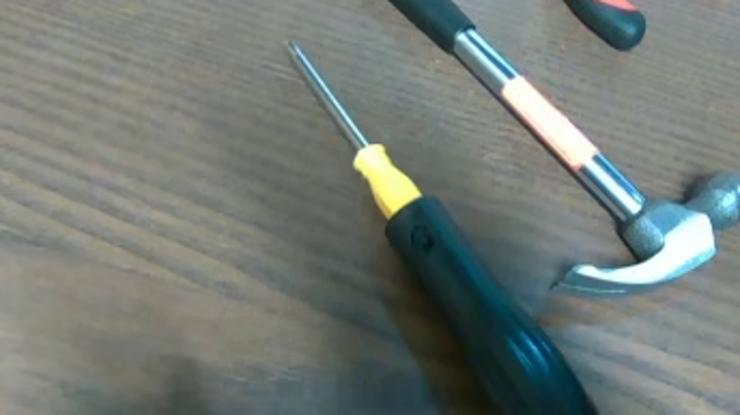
Of the spot at (x=433, y=13) and the spot at (x=558, y=269), the one farther from the camera is the spot at (x=433, y=13).
Of the spot at (x=723, y=112) and the spot at (x=211, y=248), the one farther from the camera is the spot at (x=723, y=112).
The estimated depth of the spot at (x=519, y=231) from the camera is 208 mm.
Looking through the camera, the spot at (x=63, y=190) is about 198 mm away.
Relative to the camera, the spot at (x=115, y=52) sits at a depth of 224 mm.
